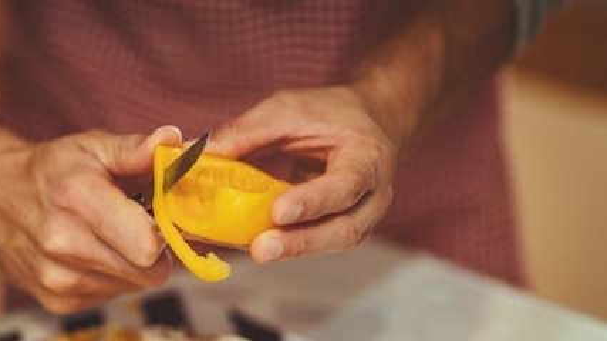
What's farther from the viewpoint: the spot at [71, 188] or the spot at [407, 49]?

The spot at [407, 49].

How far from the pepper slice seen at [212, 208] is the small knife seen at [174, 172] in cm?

About 3.6 centimeters.

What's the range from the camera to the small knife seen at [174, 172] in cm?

About 93.5 centimeters.

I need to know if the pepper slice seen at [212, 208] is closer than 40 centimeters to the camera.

Nope.

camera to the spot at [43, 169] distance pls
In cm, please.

About 101.8 centimeters.

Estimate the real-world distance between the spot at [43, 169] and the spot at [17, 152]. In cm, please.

About 5.5 centimeters.

